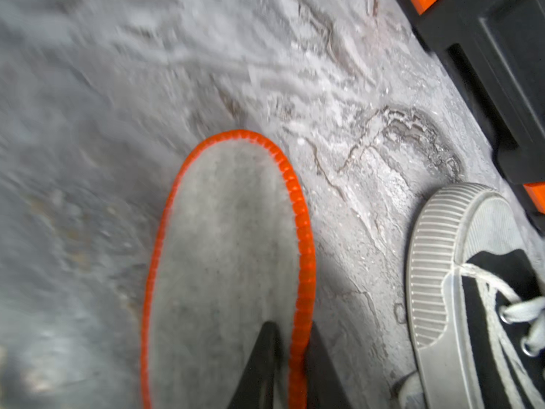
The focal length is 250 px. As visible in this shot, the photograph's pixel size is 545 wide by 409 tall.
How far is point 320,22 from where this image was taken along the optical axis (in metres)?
0.18

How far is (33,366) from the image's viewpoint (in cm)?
9.4

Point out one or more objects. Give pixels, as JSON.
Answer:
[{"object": "insole", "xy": [228, 246]}]

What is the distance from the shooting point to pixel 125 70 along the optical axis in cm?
11.9

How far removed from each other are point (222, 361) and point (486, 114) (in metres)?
0.33

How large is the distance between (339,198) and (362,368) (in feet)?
0.31

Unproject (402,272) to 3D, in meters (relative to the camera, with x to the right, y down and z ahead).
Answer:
(0.092, 0.045, 0.170)

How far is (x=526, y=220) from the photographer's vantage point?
26.6 cm

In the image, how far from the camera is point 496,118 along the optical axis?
246 millimetres

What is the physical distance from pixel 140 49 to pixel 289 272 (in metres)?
0.12

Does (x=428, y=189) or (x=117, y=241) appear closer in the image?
(x=117, y=241)

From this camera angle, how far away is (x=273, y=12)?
16.1 cm

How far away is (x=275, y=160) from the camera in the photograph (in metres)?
0.10

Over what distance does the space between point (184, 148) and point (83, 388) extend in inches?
3.72

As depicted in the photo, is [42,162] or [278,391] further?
[42,162]

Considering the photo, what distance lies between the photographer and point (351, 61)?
18.4 centimetres

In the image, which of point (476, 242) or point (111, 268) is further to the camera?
point (476, 242)

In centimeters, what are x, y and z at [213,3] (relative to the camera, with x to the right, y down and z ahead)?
(-3.4, -11.0, 14.4)
